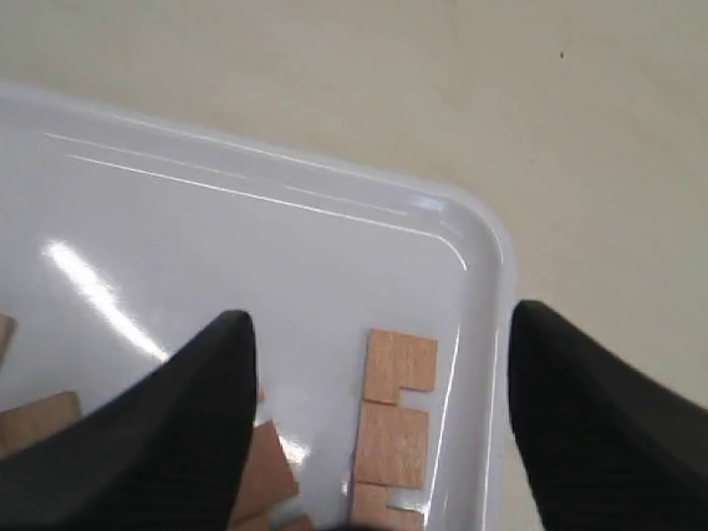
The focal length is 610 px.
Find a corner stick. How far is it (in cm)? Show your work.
Location: (392, 425)
Endpoints: (356, 442), (427, 451)
Size in the image = sqrt((427 - 356)^2 + (451 - 442)^2) = 72 px
True size: about 2.6 cm
Distance from the camera = focal length * true size / size in the image = 610 * 2.6 / 72 = 22.0 cm
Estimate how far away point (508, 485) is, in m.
0.22
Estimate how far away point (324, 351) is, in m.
0.23
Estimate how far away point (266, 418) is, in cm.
21.4
